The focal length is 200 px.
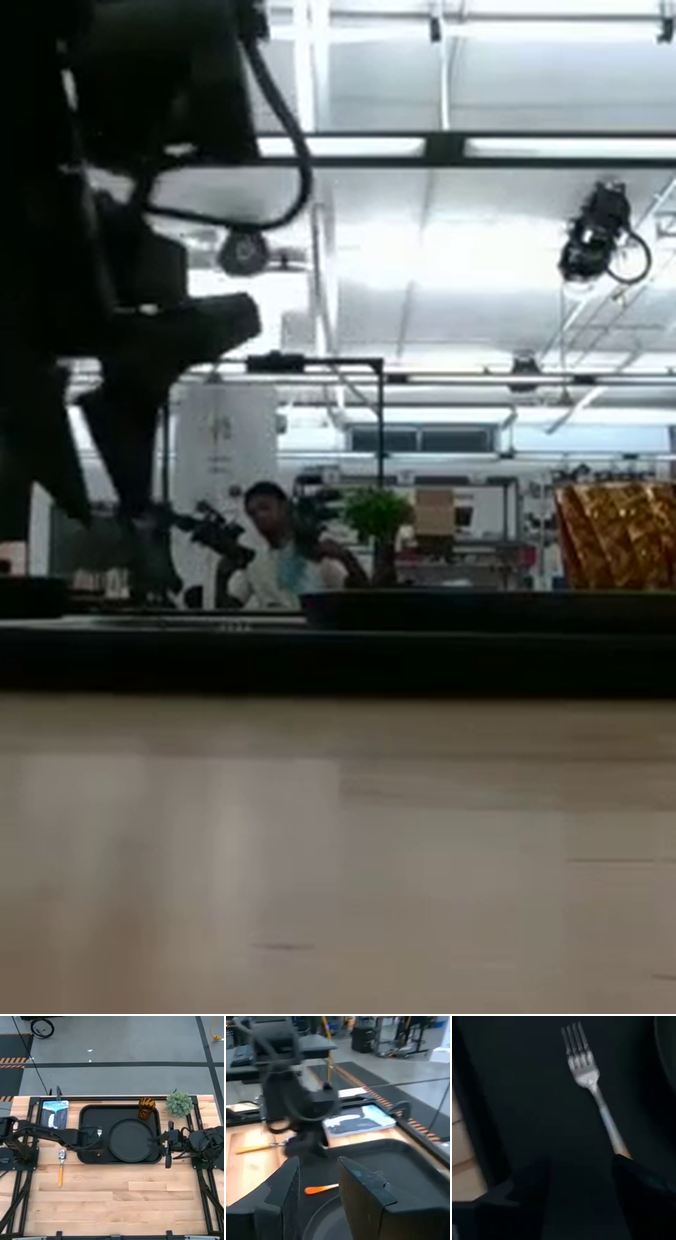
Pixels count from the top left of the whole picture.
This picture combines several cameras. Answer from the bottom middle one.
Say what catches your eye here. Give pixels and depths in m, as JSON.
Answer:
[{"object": "orange handle", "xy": [322, 1188], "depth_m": 0.452}]

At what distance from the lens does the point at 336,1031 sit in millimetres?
6009

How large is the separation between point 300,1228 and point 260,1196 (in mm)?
354

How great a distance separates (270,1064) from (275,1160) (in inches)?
11.58

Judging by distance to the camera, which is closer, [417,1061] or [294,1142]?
[294,1142]

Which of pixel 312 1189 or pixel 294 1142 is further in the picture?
pixel 312 1189

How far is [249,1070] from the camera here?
0.987 meters

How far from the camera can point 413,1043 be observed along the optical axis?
206.88 inches

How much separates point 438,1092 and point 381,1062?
166.6 cm

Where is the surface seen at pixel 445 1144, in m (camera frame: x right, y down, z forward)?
(1.032, 0.162, 2.178)

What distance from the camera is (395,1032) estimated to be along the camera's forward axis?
17.579 feet

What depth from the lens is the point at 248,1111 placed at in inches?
27.64

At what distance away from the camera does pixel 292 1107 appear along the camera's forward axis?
0.980 feet

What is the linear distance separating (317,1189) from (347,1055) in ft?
16.945

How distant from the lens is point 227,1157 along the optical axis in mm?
508

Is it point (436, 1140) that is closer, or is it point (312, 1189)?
point (312, 1189)

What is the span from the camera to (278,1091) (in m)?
0.283

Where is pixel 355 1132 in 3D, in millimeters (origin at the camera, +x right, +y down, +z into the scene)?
(51, 14, 638)
